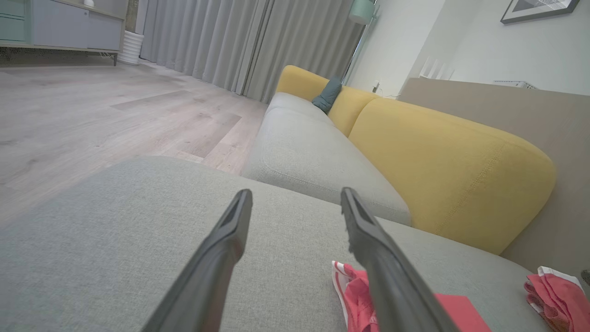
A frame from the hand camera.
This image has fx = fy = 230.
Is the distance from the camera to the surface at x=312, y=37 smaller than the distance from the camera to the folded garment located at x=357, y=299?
Nope.

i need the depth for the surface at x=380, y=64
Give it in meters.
2.362 meters.

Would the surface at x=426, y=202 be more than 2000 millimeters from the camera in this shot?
Nope.

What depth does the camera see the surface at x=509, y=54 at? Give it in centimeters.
123.8 centimeters.

